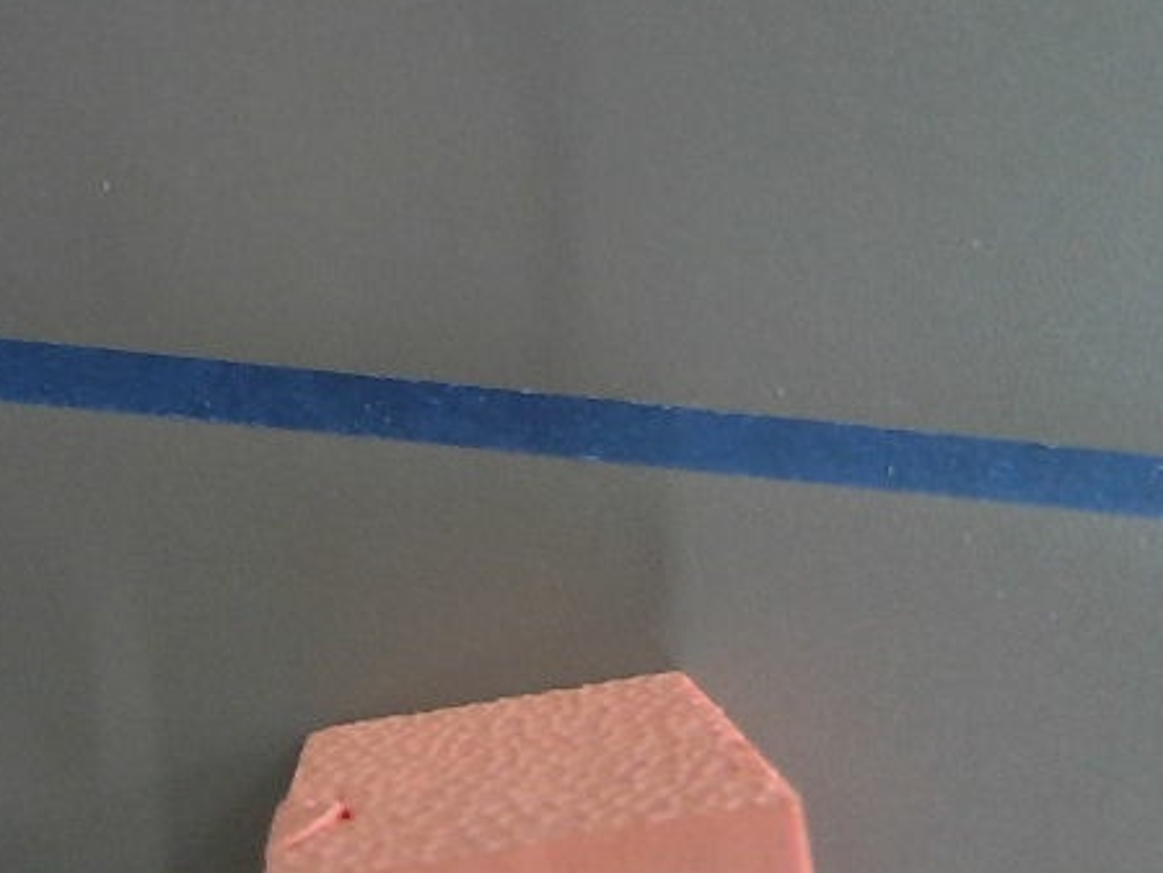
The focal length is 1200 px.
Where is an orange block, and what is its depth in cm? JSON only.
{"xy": [602, 812], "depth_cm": 13.4}
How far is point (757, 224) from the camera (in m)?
0.19
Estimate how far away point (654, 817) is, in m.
0.13
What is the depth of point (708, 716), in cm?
16.4
